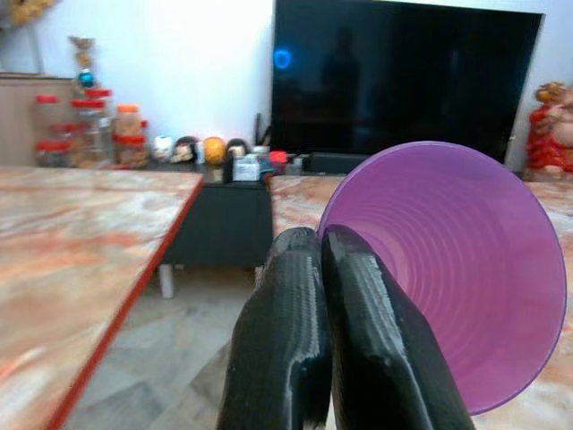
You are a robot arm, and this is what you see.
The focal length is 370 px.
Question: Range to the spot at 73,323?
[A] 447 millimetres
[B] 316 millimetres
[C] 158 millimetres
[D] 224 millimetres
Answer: B

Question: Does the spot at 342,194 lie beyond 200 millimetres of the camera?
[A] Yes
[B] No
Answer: B

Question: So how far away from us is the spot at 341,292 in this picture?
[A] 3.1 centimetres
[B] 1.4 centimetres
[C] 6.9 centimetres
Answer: C

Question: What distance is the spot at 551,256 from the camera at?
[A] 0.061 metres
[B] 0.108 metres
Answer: B

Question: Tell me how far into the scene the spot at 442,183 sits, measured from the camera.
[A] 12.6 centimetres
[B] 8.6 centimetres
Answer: A

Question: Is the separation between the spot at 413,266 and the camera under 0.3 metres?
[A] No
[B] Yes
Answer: B

